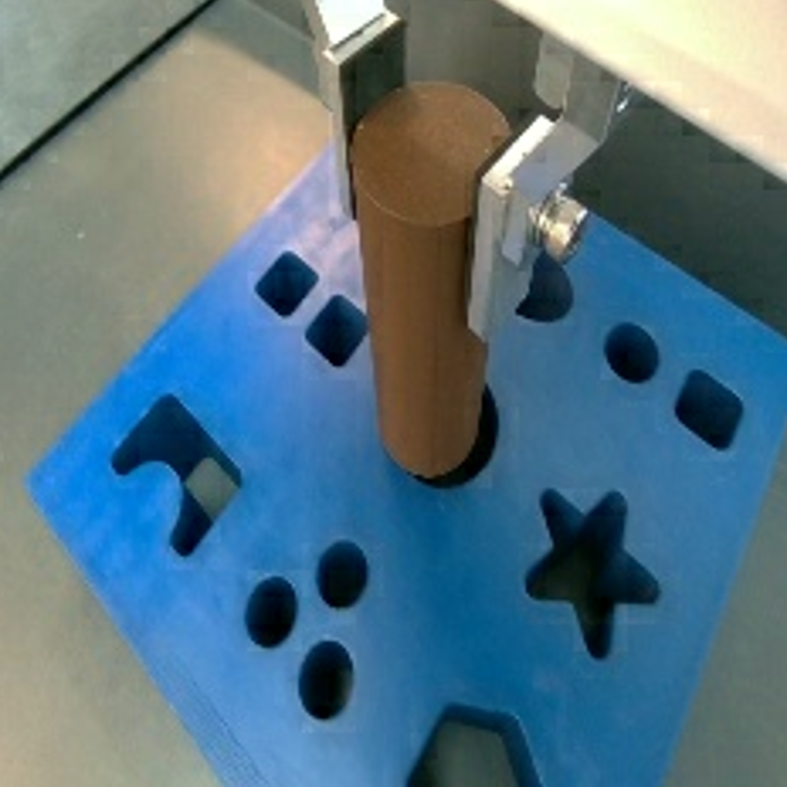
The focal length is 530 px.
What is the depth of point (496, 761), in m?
0.204
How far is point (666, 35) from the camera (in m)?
0.070
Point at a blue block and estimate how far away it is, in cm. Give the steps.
Position in the image: (320, 622)
Edge pixels: (104, 393), (722, 610)
Size in the image = √((722 − 104)² + (610 − 393)²) = 655 px
Real size ≈ 24.4 cm
Distance from the camera = focal length × real size ÷ size in the image = 530 × 24.4 ÷ 655 = 19.7 cm
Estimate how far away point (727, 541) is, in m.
0.186
